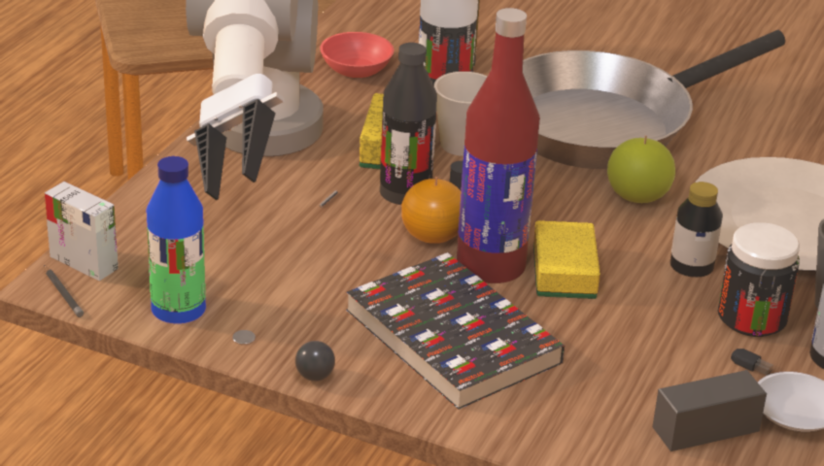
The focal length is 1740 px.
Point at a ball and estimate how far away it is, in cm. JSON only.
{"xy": [315, 360], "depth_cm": 169.0}
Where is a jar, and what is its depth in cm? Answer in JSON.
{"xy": [759, 280], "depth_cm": 176.1}
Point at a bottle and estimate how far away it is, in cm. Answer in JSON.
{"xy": [176, 246], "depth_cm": 173.0}
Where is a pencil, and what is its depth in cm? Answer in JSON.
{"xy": [64, 292], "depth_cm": 180.7}
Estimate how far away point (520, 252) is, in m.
1.860
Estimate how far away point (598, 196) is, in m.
2.021
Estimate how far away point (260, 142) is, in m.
1.782
